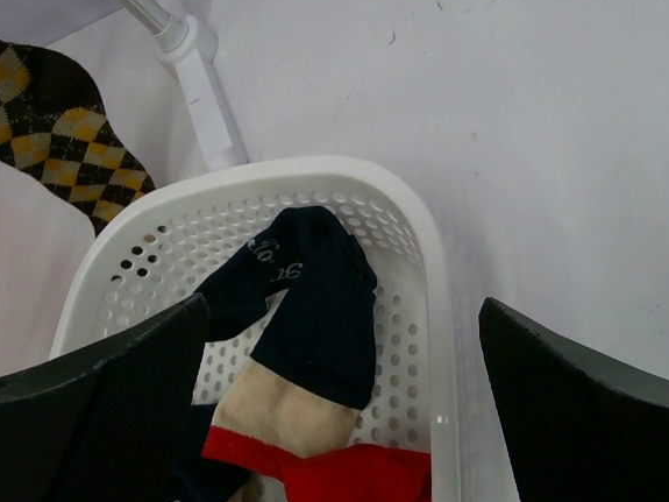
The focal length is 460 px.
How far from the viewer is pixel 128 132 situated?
477mm

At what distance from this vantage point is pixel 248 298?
0.912 ft

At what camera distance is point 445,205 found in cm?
28.9

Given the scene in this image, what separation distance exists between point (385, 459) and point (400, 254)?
0.116 meters

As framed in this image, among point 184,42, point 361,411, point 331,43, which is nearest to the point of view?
point 361,411

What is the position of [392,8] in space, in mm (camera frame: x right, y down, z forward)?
(48, -198, 370)

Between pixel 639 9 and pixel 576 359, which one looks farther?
pixel 639 9

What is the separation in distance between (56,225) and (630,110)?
0.513 meters

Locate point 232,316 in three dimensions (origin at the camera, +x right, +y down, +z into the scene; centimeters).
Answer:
(-6.3, 4.0, 28.2)

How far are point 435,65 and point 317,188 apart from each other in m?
0.161

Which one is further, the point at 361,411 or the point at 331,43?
the point at 331,43

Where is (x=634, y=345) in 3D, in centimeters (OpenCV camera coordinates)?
(14.8, 4.6, 21.7)

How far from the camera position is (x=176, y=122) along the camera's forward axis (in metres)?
0.446

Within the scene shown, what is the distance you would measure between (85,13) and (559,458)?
0.739 meters

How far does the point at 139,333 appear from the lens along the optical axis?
110 mm

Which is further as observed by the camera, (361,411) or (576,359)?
(361,411)

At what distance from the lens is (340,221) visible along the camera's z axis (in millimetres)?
257

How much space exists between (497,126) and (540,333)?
21.6 centimetres

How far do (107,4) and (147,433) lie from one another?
0.660 m

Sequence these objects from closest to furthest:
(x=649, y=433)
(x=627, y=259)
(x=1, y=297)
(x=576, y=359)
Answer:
(x=649, y=433)
(x=576, y=359)
(x=627, y=259)
(x=1, y=297)

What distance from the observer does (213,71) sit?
1.434 ft

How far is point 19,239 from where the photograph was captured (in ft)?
1.642

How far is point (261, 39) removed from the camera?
0.432m
